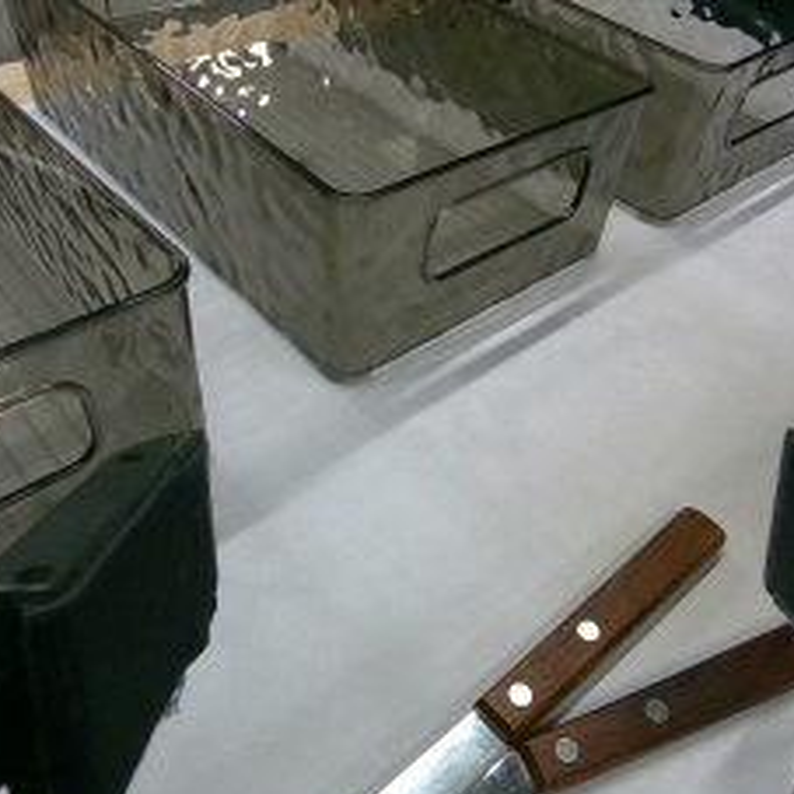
the knife handle near (550, 676) aperture needed: 1.5 centimetres
